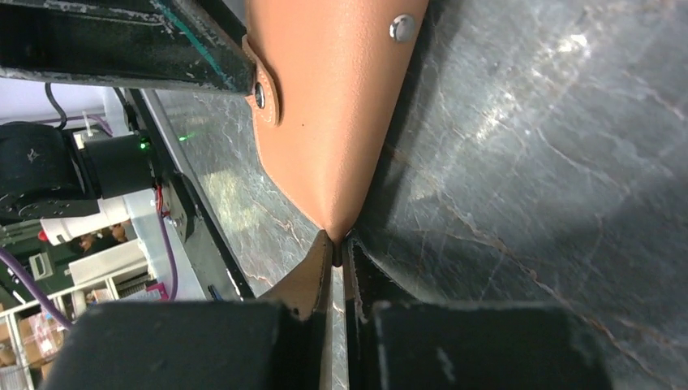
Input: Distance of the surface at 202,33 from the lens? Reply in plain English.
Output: The distance between the lens and the surface at 202,33 is 12.1 centimeters.
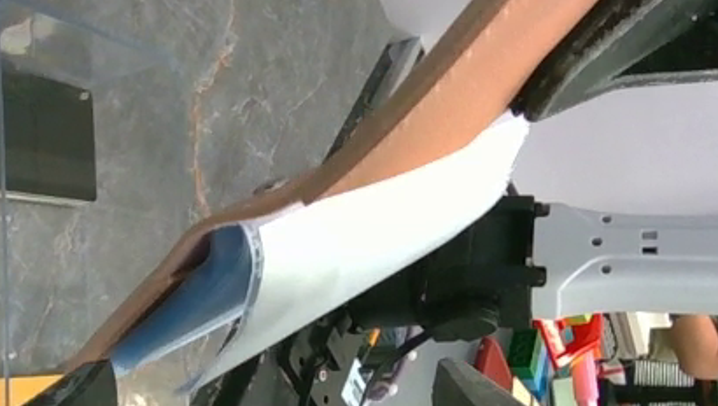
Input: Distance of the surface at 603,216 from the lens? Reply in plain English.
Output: The distance between the lens and the surface at 603,216 is 48.1 centimeters.
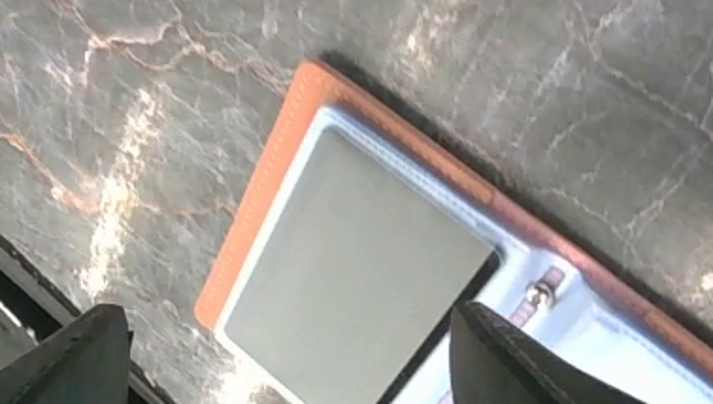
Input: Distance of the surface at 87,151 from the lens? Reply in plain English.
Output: The distance between the lens and the surface at 87,151 is 27.2 centimeters.
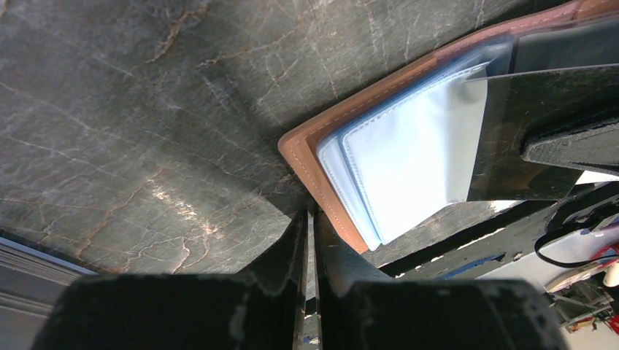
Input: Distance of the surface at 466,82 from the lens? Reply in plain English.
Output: The distance between the lens and the surface at 466,82 is 10.7 centimeters.
